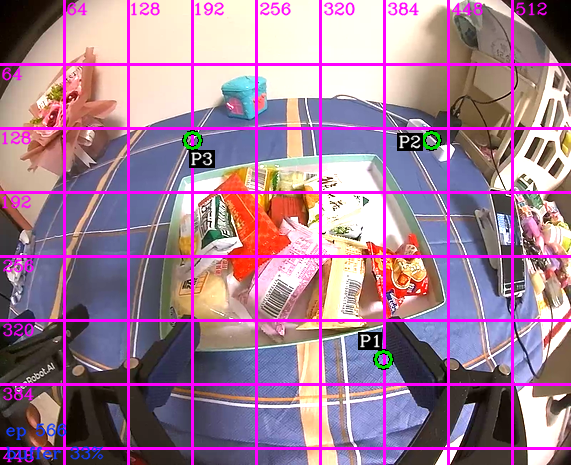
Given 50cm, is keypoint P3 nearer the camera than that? yes
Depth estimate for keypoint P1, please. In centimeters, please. roughly 18.7cm
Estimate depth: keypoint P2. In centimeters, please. roughly 33.1cm
